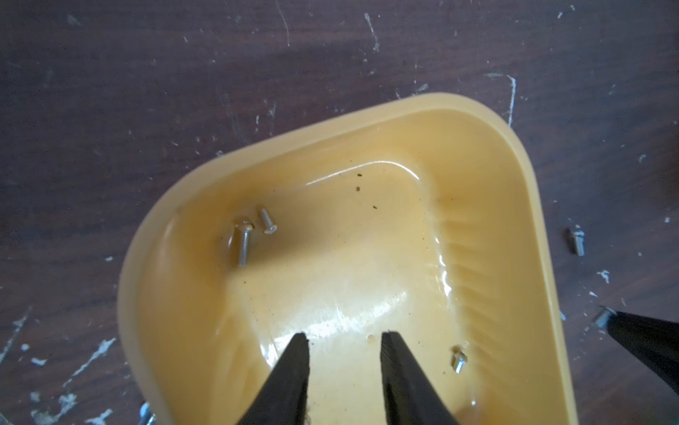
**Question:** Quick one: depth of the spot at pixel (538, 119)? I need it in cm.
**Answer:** 18.4cm.

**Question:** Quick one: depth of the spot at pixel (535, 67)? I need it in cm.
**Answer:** 18.0cm.

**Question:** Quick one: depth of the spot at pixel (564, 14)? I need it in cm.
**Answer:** 18.2cm.

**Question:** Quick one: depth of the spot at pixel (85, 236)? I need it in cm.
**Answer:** 12.1cm.

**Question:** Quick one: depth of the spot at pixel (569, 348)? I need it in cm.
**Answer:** 21.3cm.

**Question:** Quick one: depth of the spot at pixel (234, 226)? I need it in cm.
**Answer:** 13.4cm.

